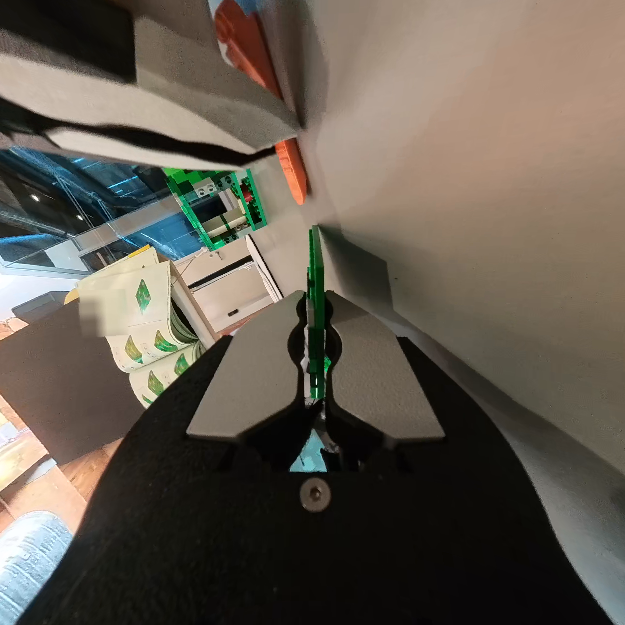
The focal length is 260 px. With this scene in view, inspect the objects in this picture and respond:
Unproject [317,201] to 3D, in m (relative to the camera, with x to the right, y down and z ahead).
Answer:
(0.003, -0.054, 0.128)

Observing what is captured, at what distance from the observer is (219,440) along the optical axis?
62 millimetres

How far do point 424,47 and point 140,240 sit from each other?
4.619 metres

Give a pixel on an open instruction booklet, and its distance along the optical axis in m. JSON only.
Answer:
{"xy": [142, 314], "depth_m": 0.461}

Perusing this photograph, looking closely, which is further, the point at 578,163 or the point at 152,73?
the point at 152,73

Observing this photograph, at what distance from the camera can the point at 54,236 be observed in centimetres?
335.9

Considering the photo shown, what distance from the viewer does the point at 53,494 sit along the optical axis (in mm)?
2327

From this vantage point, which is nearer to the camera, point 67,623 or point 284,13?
point 67,623

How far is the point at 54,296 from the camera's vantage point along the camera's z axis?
9.603ft

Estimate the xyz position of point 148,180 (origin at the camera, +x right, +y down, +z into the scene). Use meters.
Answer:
(-2.716, -2.186, 4.354)

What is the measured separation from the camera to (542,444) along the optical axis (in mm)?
72

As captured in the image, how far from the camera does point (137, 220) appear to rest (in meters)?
3.539

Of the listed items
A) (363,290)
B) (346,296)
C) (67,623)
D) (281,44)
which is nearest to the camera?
(67,623)

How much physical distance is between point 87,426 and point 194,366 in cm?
67.6

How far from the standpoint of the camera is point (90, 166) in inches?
169.71

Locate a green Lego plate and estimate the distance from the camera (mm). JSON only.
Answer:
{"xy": [316, 257], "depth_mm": 101}

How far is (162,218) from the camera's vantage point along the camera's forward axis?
3576 mm

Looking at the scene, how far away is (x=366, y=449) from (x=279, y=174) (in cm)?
15.4

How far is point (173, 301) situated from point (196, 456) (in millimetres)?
476
